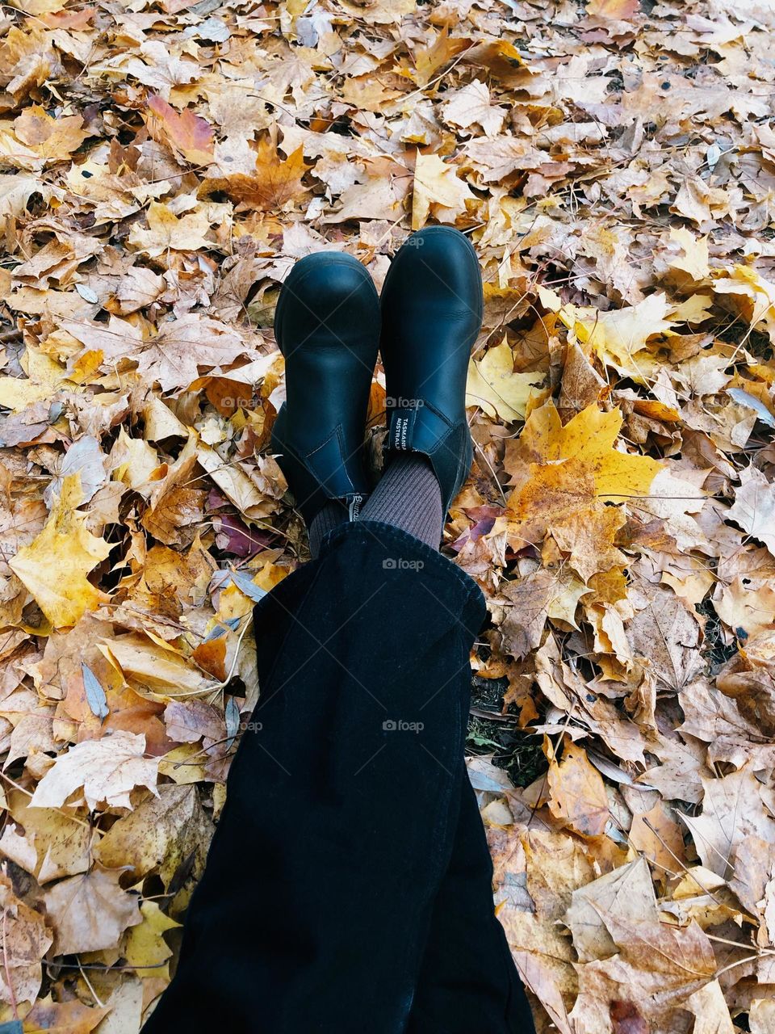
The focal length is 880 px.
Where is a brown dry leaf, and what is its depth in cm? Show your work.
Pixel: (158, 835)
Opposite edges: (102, 863), (203, 812)
Span in pixels = sqrt((203 - 102)^2 + (863 - 812)^2) = 113 px
Actual span: about 7.9 cm
Depth = focal length * actual span / span in pixels = 880 * 7.9 / 113 = 61.5 cm
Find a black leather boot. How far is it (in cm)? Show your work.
Pixel: (432, 350)
Opposite edges: (432, 226), (445, 510)
Span in pixels = sqrt((445 - 432)^2 + (510 - 226)^2) = 284 px
Actual span: about 26.7 cm
Depth = focal length * actual span / span in pixels = 880 * 26.7 / 284 = 82.7 cm
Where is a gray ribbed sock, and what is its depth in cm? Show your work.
Pixel: (408, 499)
Opposite edges: (391, 462), (434, 548)
Span in pixels = sqrt((434 - 391)^2 + (548 - 462)^2) = 96 px
Actual span: about 8.0 cm
Depth = focal length * actual span / span in pixels = 880 * 8.0 / 96 = 73.3 cm
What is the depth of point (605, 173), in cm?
101.3
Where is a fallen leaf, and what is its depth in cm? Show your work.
Pixel: (62, 561)
Opposite edges: (57, 627), (69, 475)
Span in pixels = sqrt((69 - 57)^2 + (627 - 475)^2) = 152 px
Actual span: about 11.8 cm
Depth = focal length * actual span / span in pixels = 880 * 11.8 / 152 = 68.3 cm
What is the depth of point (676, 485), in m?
0.77
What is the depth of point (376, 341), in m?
0.85
